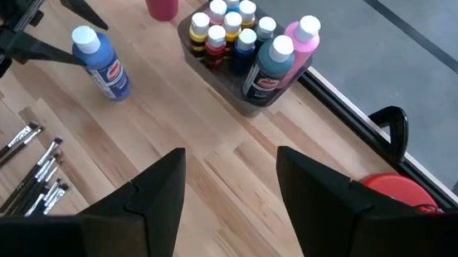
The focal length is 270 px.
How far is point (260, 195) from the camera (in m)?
0.436
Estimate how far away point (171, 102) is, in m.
0.477
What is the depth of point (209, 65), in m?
0.474
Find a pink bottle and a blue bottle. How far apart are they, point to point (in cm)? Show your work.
Pink bottle: pixel (301, 31), depth ≈ 35.0 cm
Blue bottle: pixel (93, 49), depth ≈ 33.4 cm
Offset in the image plane ≈ 26.7 cm
Depth offset = 35.0 − 33.4 = 1.6 cm
Distance = √(offset in the image plane² + depth offset²) = √(26.7² + 1.6²) = 26.7 cm
